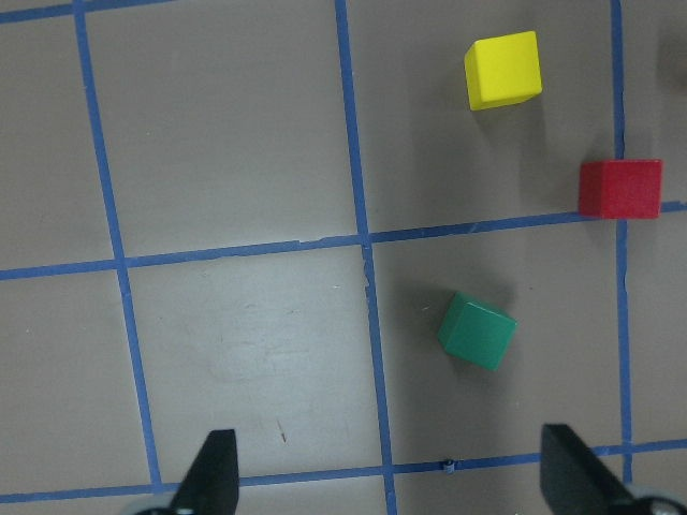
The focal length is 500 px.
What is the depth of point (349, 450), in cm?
50.6
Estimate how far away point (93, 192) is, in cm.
47.5
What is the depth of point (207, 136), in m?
0.47
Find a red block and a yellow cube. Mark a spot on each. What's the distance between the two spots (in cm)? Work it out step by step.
Red block: at (618, 188), depth ≈ 41.4 cm
Yellow cube: at (501, 64), depth ≈ 40.3 cm
Gap across the image ≈ 14.1 cm
Depth gap = 41.4 - 40.3 = 1.1 cm
Distance = √(gap across the image² + depth gap²) = √(14.1² + 1.1²) = 14.1 cm
